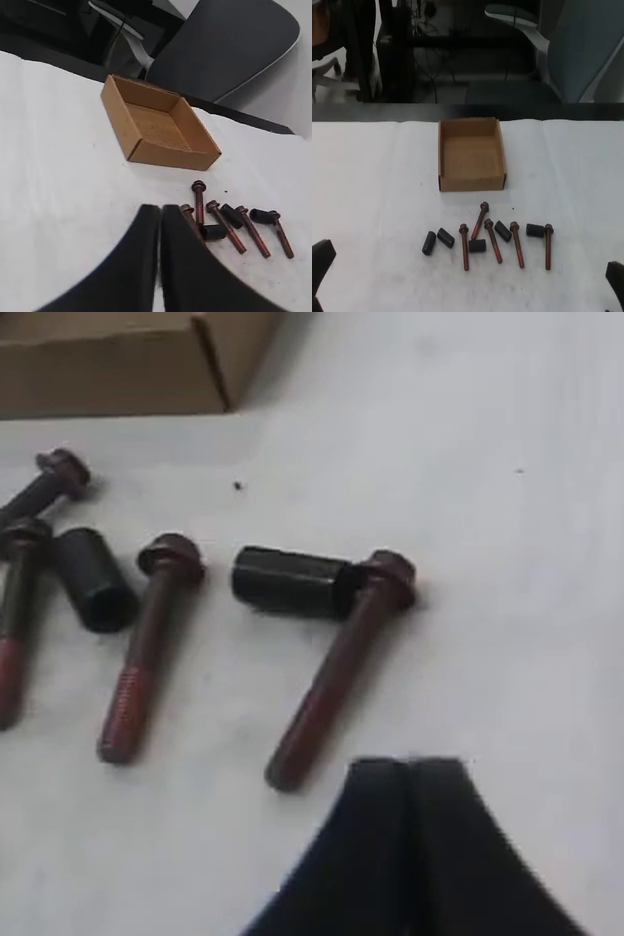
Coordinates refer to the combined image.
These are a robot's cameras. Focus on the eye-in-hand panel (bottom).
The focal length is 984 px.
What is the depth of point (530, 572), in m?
0.288
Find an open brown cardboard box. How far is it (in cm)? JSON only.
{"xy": [29, 373], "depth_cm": 36.9}
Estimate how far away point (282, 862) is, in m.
0.236
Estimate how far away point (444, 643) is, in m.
0.275
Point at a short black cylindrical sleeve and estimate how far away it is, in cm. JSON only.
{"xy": [290, 578], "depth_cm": 28.2}
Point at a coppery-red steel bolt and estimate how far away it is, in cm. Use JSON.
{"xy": [338, 673], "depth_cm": 26.3}
